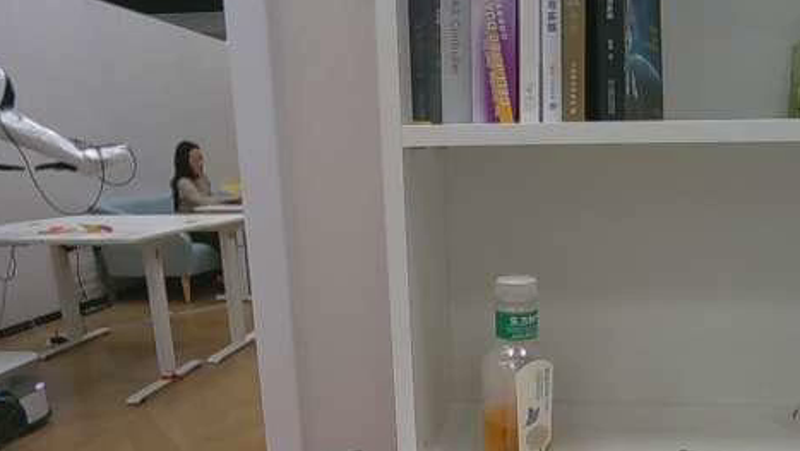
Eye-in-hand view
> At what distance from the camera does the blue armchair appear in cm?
486.1
